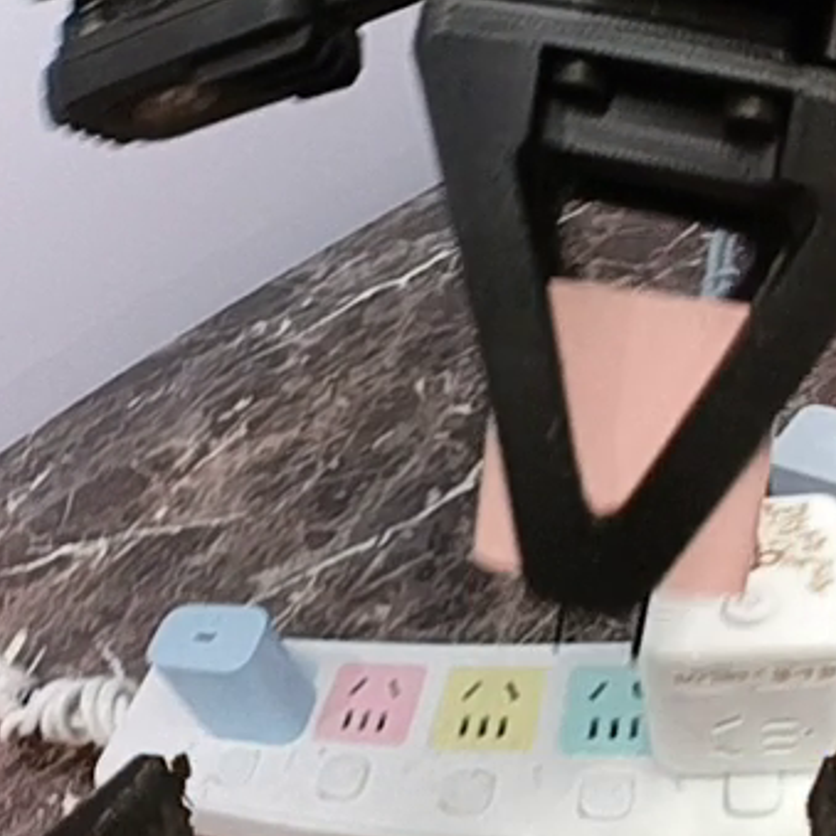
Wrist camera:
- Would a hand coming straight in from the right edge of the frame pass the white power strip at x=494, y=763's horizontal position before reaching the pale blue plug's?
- yes
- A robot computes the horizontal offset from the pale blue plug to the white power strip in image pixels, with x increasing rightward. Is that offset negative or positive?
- positive
